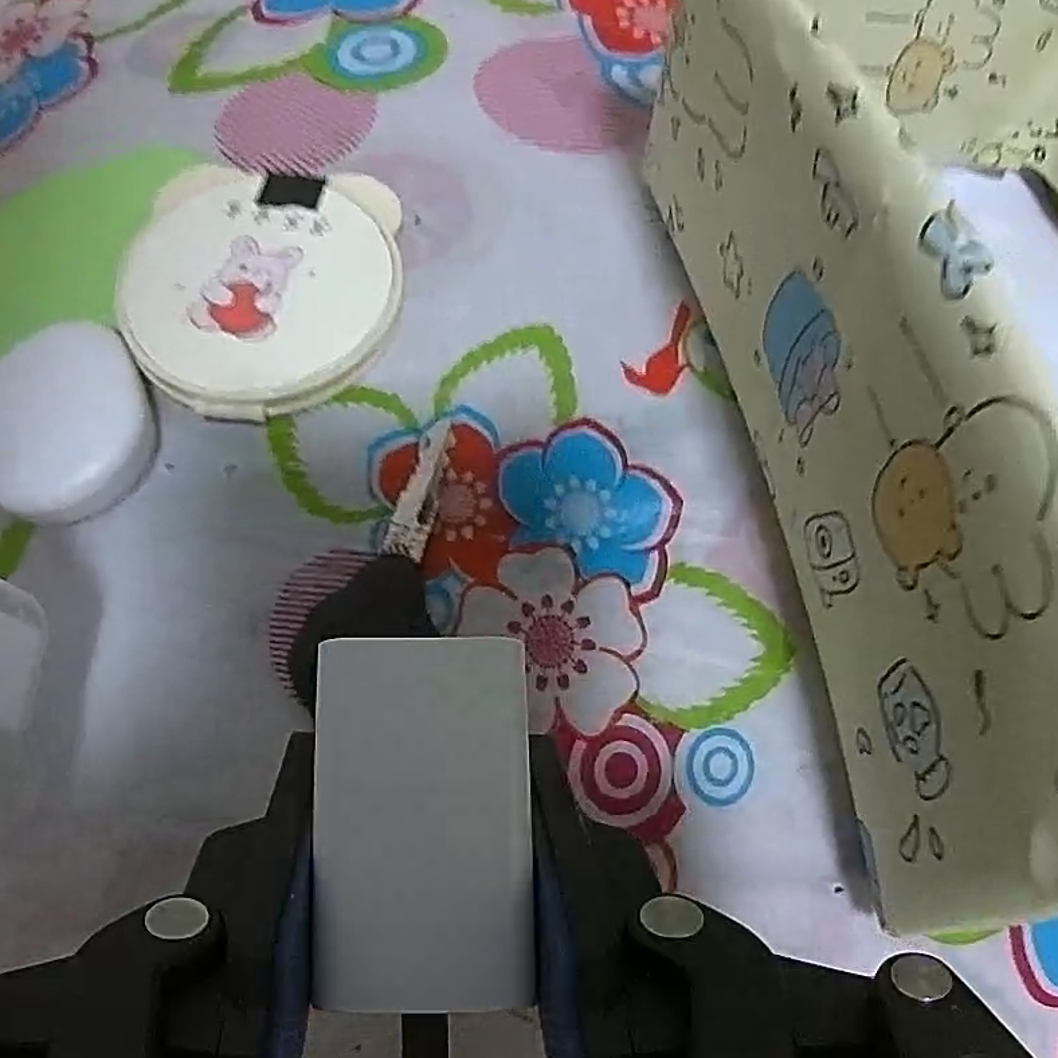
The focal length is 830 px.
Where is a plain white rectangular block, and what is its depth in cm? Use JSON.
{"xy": [422, 727], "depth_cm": 9.6}
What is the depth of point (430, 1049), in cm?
9.8
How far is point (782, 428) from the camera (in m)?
0.157
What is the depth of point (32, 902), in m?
0.162
